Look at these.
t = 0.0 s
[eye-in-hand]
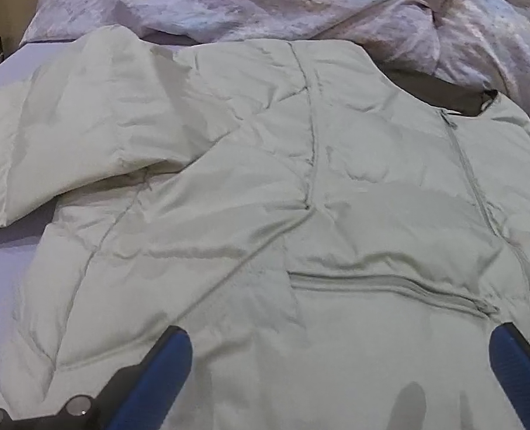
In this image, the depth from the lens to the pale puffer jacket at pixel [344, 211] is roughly 20.3 centimeters.
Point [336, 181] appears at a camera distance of 23.9 centimeters.
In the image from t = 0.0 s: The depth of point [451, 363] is 13.5 centimeters.
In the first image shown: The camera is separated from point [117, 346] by 13.6 centimeters.
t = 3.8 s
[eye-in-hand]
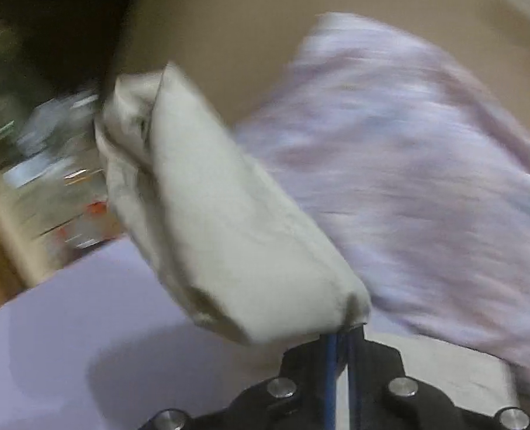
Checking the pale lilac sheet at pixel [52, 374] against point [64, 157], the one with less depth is the pale lilac sheet at pixel [52, 374].
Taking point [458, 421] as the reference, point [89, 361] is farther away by 19.4 centimeters.
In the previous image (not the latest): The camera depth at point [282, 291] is 15.4 centimeters.
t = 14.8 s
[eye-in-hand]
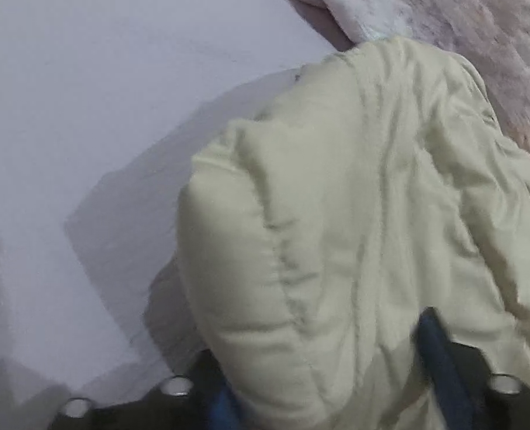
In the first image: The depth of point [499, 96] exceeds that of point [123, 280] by 22.5 centimeters.
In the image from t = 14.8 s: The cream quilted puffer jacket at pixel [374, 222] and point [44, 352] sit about 11.3 centimeters from each other.
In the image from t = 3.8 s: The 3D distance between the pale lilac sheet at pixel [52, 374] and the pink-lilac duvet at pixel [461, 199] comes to 46.4 centimeters.
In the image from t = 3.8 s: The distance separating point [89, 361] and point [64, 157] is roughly 55.2 centimeters.
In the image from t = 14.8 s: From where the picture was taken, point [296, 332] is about 8.3 centimeters away.
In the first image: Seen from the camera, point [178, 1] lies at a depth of 37.8 centimeters.
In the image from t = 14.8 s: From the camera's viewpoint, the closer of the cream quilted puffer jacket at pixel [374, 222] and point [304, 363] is point [304, 363].
